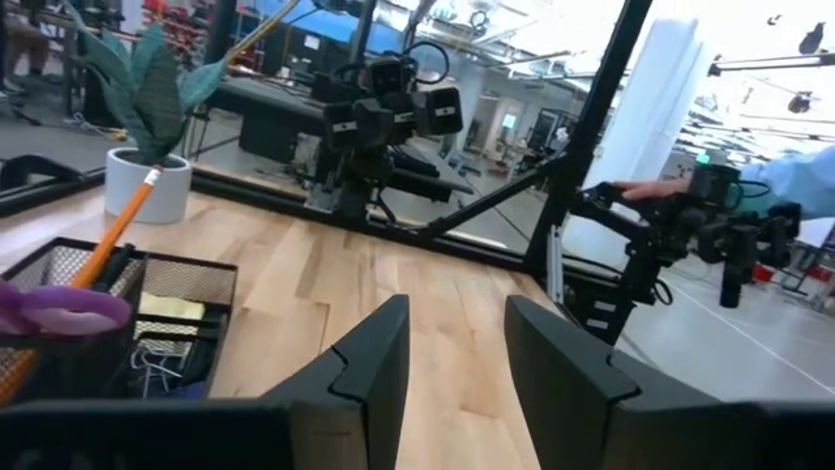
Only counting the approach direction, the organizer at pixel (155, 313) is forward of the fingertip plane by 22.4 cm.
The lateral shift required before the jaws line up with the organizer at pixel (155, 313) is 24.3 cm left.
